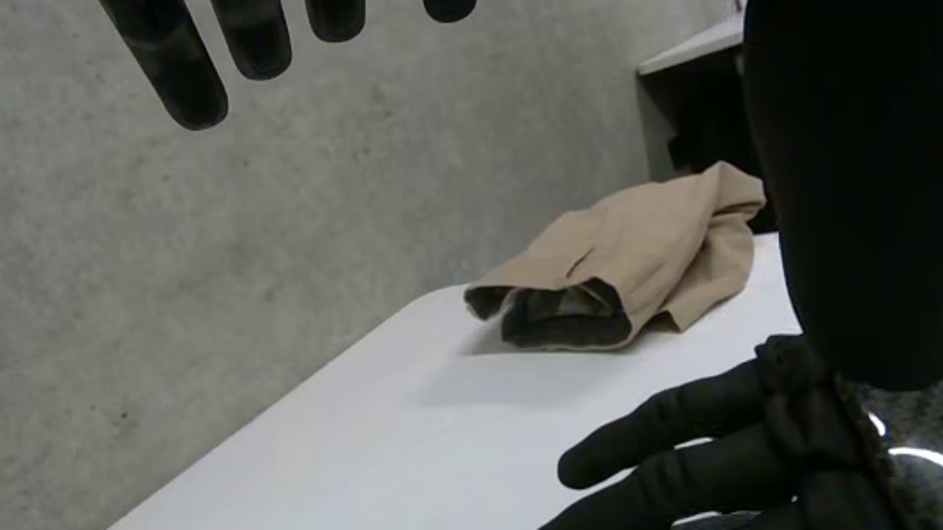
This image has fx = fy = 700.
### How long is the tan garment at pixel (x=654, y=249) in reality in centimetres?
25.9cm.

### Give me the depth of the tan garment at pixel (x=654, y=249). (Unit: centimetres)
55.2cm.

